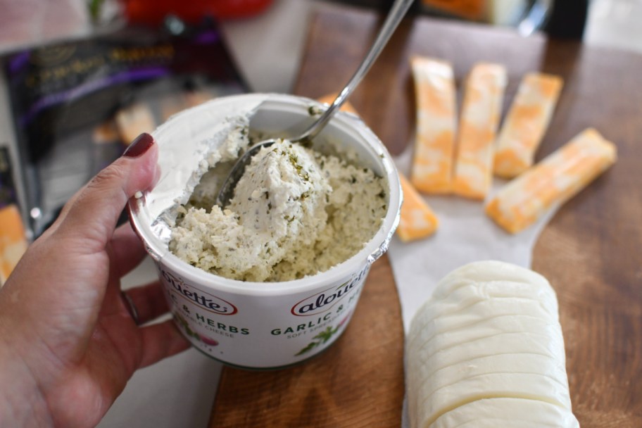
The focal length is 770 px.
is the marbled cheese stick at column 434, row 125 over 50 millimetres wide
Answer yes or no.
No

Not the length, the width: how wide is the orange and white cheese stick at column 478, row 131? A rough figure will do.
About 21 millimetres

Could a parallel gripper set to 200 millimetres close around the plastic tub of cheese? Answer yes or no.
Yes

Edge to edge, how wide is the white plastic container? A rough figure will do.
About 108 millimetres

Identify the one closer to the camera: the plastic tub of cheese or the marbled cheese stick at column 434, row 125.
The plastic tub of cheese

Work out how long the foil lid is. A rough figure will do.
About 107 millimetres

